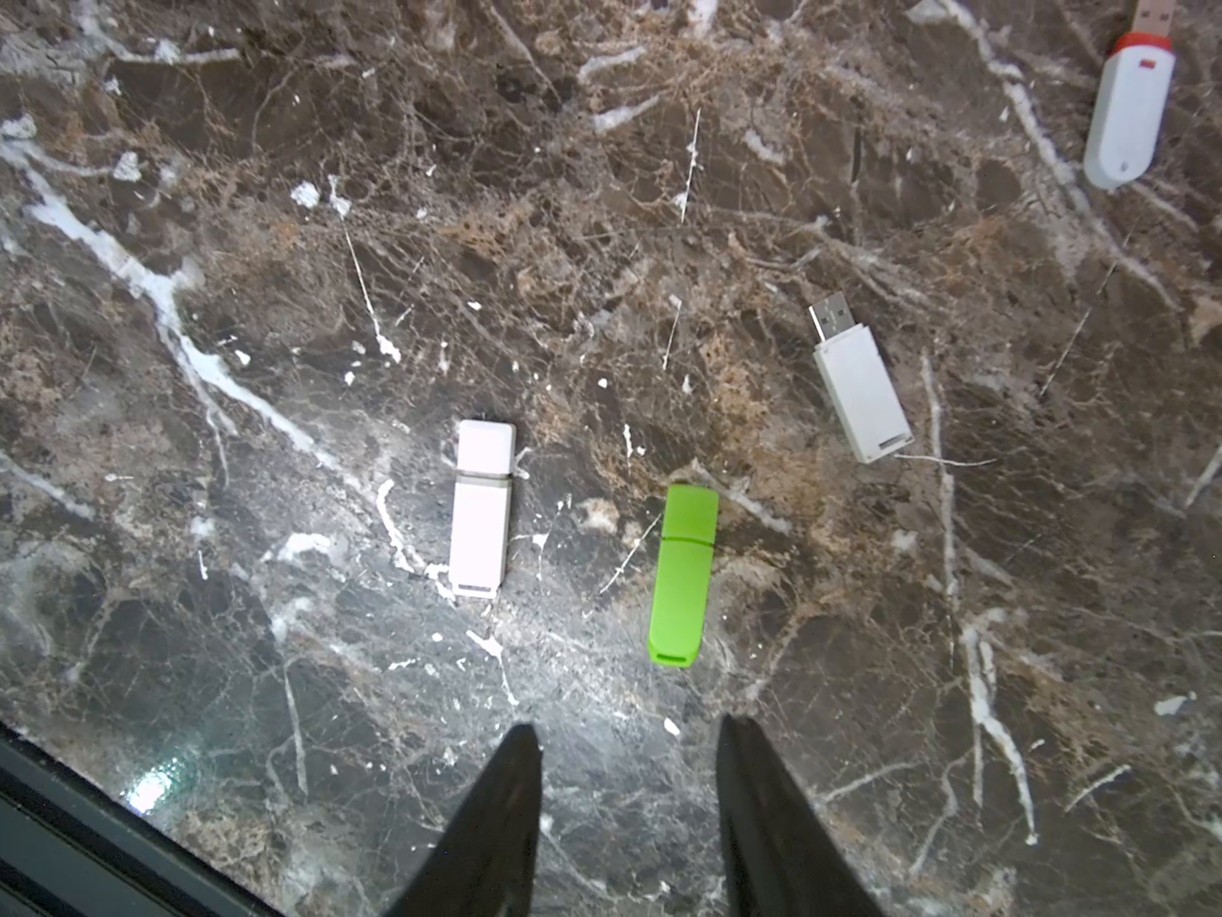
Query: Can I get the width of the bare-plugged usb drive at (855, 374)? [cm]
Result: Maybe 2.0 centimetres.
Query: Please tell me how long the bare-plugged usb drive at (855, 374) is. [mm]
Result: 53 millimetres end to end.
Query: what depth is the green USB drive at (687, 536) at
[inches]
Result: The green USB drive at (687, 536) sits about 6.9 inches away.
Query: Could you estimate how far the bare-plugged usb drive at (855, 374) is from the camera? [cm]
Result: Approximately 17.3 centimetres.
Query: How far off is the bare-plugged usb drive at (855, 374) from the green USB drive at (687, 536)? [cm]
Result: Roughly 7.6 centimetres in a straight line.
